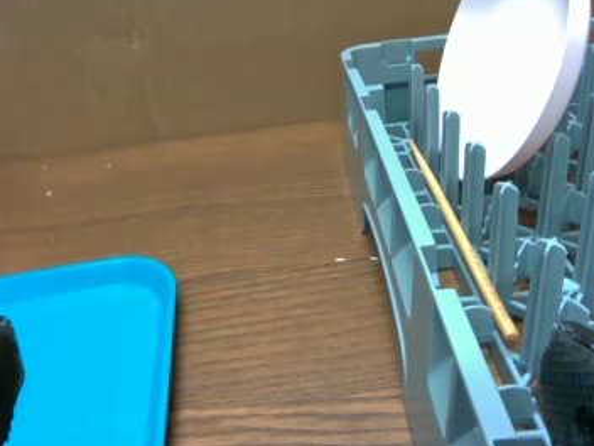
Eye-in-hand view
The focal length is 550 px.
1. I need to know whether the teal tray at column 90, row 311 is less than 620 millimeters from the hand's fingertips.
yes
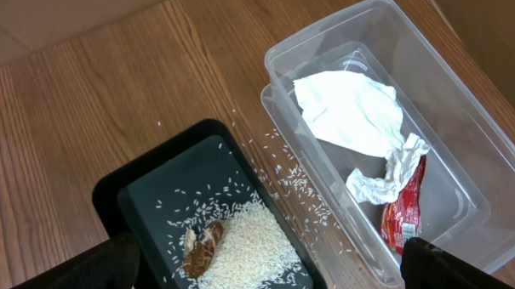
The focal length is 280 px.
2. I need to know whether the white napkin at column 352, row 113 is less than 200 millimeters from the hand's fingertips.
no
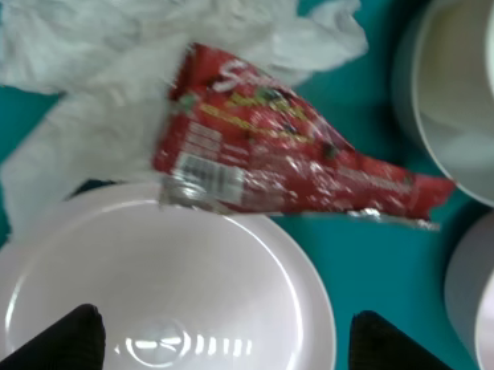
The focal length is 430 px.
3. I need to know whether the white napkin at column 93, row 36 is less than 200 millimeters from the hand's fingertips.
yes
